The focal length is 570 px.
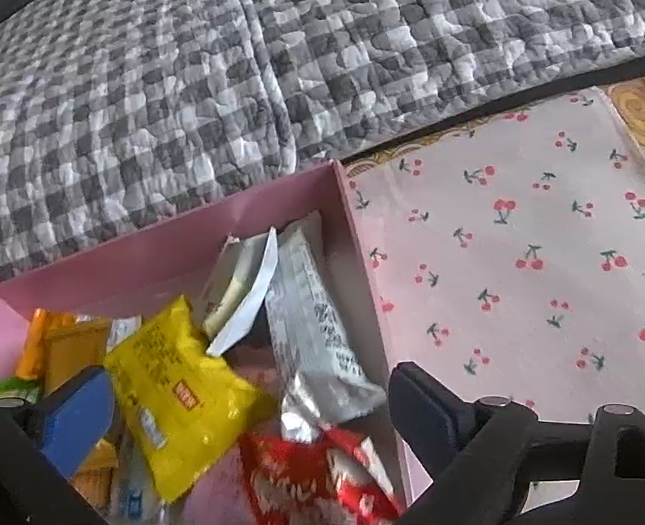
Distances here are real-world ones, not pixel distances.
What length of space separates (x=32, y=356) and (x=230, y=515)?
0.530 ft

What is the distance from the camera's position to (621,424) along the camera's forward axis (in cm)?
8.1

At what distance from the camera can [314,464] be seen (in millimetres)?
196

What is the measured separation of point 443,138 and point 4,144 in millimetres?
323

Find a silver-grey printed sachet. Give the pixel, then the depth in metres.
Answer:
[317, 335], 0.232 metres

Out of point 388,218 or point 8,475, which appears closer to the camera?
point 8,475

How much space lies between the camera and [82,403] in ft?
0.363

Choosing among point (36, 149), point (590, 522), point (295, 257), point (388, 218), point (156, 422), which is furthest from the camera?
point (36, 149)

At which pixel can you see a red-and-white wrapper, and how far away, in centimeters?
[313, 481], 18.8 centimeters

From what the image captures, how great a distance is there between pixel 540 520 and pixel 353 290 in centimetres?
20.4

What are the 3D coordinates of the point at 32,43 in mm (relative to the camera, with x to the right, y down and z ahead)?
(-319, -245, 543)

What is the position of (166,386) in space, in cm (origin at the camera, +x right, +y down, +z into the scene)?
(-6.8, 5.6, 24.4)

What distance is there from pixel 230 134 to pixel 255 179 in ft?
0.107

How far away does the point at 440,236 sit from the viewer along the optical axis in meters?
0.303

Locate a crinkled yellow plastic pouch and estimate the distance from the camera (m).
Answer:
[175,396], 0.239 m

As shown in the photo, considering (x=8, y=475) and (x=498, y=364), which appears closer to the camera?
(x=8, y=475)

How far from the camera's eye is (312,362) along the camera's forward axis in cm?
22.3

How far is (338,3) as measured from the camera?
1.150 feet

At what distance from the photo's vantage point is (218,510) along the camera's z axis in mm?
221

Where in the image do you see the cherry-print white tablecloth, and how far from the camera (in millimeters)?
[557,259], 270 millimeters

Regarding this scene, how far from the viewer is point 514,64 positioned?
31.3 cm
